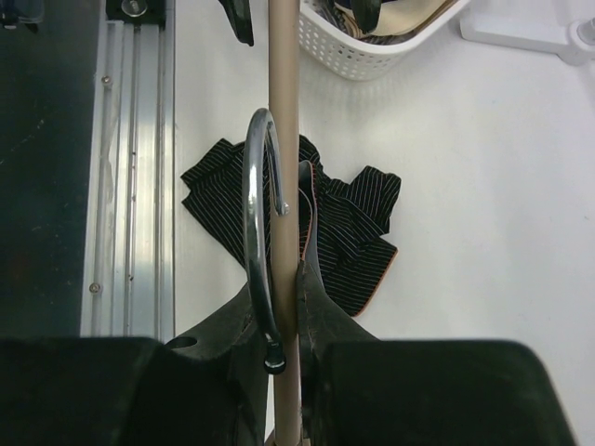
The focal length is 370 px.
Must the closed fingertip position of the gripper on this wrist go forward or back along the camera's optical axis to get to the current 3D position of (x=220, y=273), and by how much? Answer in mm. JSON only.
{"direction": "forward", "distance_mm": 239}

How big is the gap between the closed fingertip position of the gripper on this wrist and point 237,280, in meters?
0.25

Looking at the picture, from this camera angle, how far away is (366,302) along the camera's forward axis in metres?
0.38

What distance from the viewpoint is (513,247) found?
0.43 metres

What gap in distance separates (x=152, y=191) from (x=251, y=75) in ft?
0.61

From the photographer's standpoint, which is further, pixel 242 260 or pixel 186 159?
pixel 186 159

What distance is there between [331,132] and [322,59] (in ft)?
0.30

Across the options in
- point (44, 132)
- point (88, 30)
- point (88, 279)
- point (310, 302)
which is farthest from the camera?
point (88, 30)

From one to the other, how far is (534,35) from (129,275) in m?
0.60

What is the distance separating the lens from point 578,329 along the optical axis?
0.42 meters

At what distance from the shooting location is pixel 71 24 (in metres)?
0.44

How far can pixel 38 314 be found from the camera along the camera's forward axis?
356mm

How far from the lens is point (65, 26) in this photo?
1.437 feet

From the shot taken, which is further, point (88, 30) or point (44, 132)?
point (88, 30)

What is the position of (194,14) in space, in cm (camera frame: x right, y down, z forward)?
(-13.4, -27.1, 46.6)

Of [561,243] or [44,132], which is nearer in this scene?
[44,132]

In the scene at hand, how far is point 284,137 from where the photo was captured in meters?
0.13

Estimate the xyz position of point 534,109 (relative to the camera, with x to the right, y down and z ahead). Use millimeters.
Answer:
(317, -158, 491)

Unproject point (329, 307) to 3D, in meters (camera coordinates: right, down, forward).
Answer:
(0.008, 0.022, 0.098)

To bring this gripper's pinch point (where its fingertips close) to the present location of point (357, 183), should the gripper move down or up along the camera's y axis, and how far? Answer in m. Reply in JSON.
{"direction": "up", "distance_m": 0.066}

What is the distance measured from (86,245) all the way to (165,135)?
148 millimetres

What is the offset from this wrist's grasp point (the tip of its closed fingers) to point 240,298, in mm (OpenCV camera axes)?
(-12, 2, -41)

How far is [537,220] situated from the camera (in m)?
0.45

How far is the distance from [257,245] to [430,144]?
0.42 m

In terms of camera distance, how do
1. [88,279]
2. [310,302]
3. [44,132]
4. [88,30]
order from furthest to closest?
[88,30]
[44,132]
[88,279]
[310,302]

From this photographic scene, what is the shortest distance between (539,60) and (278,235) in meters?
0.57

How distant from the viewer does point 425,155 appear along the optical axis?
0.45 meters
